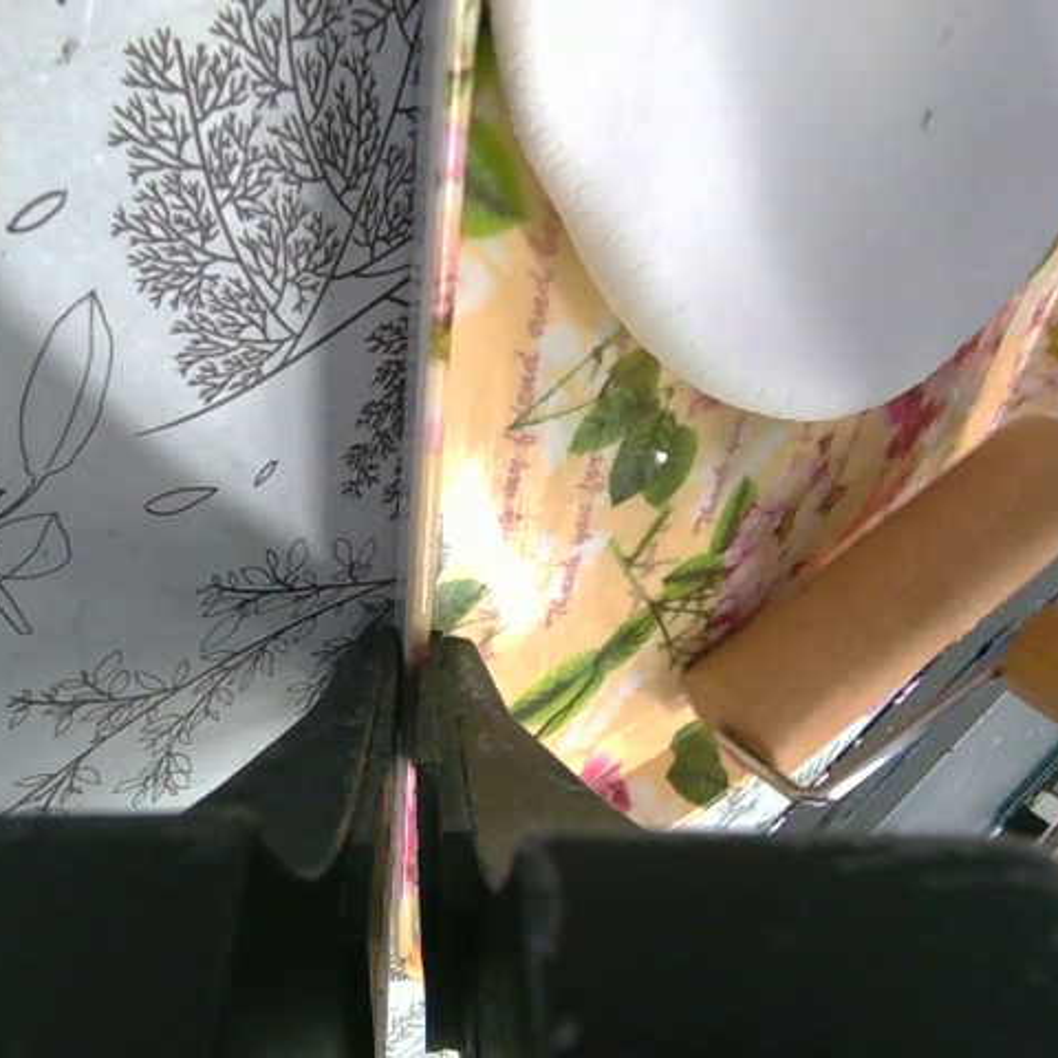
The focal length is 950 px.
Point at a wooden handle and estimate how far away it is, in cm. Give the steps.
Pixel: (862, 622)
Edges: (865, 534), (948, 645)
Apparent size = sqrt((948 - 865)**2 + (645 - 534)**2) = 139 px
Real size ~ 3.0 cm
Distance = focal length * real size / apparent size = 950 * 3.0 / 139 = 20.5 cm
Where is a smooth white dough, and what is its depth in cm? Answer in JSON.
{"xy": [812, 159], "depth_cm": 11.7}
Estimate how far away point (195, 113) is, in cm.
9.0
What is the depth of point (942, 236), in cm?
13.7
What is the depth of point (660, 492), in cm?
16.6
